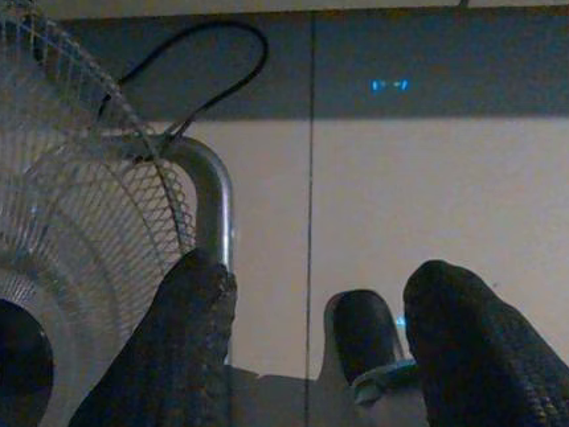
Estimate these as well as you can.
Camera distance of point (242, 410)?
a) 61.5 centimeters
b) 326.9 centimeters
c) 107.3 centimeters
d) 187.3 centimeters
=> a) 61.5 centimeters
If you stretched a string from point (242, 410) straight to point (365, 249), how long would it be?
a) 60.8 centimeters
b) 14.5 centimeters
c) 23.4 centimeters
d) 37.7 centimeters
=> c) 23.4 centimeters
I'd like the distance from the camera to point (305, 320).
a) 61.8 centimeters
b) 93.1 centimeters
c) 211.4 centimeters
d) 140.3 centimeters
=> a) 61.8 centimeters
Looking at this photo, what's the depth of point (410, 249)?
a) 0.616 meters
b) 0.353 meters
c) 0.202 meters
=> a) 0.616 meters
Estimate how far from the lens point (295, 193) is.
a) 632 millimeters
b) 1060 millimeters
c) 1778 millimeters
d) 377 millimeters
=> a) 632 millimeters
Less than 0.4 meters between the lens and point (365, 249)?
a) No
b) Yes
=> a) No
